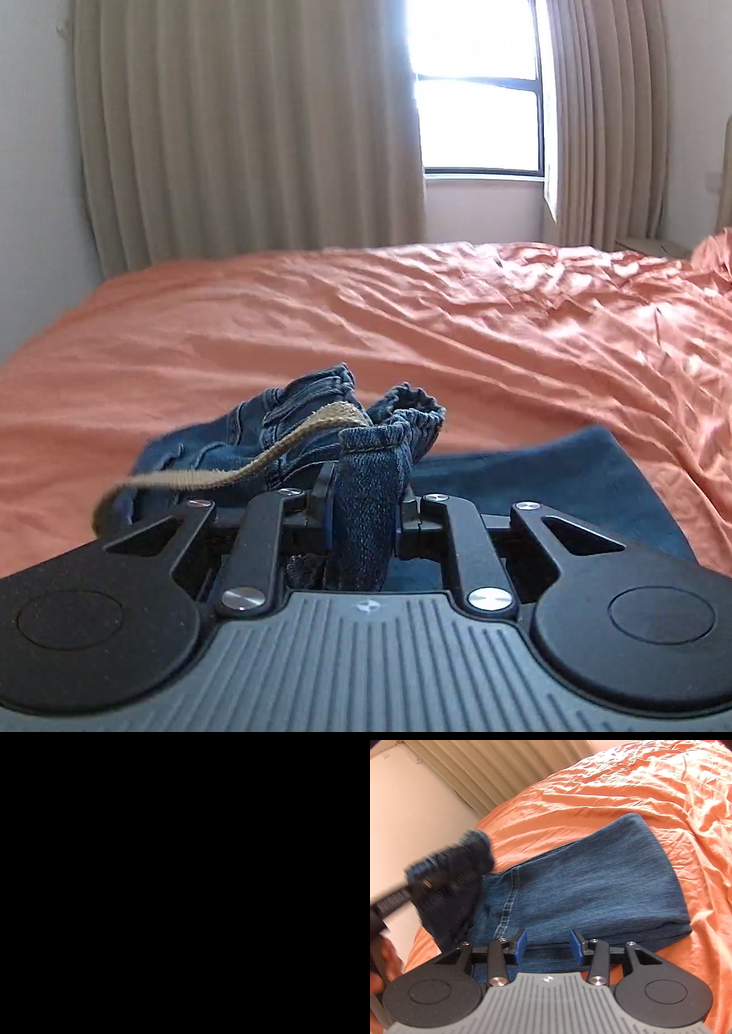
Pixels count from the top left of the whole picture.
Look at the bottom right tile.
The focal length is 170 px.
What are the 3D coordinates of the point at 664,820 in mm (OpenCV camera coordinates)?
(195, -123, 217)

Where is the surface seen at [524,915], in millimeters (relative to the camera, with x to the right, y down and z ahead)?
(-41, 37, 273)

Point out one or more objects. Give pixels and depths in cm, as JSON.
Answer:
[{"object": "orange bed", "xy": [607, 785], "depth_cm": 37.0}]

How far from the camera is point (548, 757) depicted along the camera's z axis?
1138mm

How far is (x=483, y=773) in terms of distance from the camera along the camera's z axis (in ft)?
4.276

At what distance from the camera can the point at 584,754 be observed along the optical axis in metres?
1.057

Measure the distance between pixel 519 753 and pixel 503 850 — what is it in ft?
4.224

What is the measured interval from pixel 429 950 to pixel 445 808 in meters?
1.556

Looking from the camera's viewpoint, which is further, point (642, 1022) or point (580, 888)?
point (580, 888)

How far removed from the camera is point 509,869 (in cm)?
37.1

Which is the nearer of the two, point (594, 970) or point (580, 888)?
point (594, 970)

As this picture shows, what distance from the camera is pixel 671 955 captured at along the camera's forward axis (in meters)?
0.127

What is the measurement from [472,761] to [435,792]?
511mm

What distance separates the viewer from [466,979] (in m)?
0.055

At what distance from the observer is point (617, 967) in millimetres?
137

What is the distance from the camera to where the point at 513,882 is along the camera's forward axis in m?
0.342

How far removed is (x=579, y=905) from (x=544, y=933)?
59mm

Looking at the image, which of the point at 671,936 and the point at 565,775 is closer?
the point at 671,936
